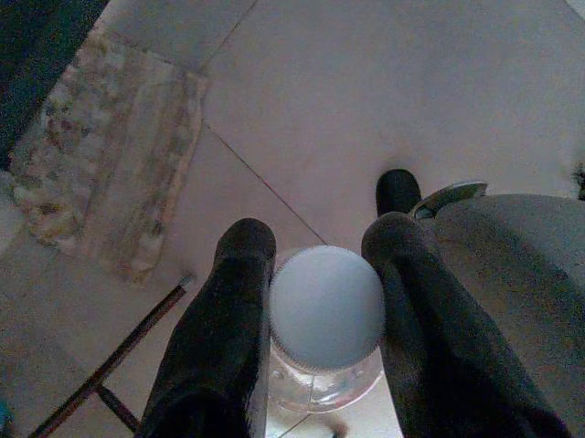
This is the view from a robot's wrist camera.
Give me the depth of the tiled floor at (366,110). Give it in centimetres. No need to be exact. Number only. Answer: 57
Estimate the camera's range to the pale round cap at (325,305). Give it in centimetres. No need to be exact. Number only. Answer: 8
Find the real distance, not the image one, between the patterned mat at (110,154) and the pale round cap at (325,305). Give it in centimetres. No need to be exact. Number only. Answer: 68
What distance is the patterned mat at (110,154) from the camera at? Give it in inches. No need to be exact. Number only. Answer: 26
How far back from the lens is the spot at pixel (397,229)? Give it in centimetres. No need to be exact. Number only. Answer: 9
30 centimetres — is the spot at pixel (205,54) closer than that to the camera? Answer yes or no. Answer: No.
